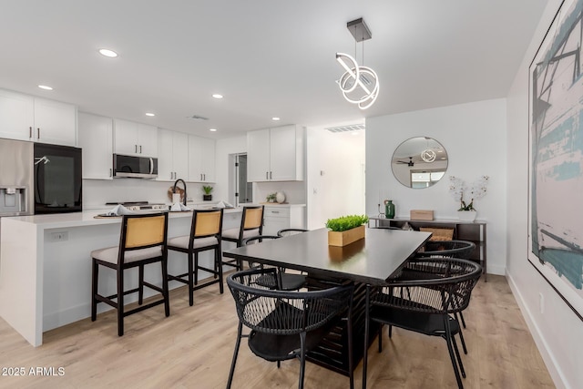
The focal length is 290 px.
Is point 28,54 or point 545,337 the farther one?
point 28,54

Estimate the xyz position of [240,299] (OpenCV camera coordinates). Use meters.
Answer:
(-0.24, 0.49, 1.34)

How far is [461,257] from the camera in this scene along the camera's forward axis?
2.25 meters

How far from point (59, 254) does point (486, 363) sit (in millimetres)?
3398

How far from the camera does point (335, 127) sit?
587 cm

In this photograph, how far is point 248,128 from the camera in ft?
19.1

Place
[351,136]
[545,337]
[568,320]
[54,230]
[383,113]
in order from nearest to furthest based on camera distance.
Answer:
[568,320] < [545,337] < [54,230] < [383,113] < [351,136]

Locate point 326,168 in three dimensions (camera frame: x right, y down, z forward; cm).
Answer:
(78, -57, 638)

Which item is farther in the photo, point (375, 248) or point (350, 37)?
point (350, 37)

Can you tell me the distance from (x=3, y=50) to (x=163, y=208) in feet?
10.1

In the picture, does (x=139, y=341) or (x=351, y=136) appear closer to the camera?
(x=139, y=341)

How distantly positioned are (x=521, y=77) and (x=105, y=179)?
5966mm

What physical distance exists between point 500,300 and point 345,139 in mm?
4763

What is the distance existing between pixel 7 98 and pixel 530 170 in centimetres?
571

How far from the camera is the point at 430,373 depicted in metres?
1.84

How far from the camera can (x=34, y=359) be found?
6.59 ft

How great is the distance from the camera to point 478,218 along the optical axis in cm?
412

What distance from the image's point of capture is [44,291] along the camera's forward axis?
239 centimetres

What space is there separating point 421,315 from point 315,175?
14.4ft

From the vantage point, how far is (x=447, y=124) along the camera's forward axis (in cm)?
431

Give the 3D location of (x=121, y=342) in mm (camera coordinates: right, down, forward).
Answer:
(-1311, 1146, 2221)

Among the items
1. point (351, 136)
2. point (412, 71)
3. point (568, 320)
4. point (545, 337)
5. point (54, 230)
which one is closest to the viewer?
point (568, 320)

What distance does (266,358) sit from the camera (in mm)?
1283
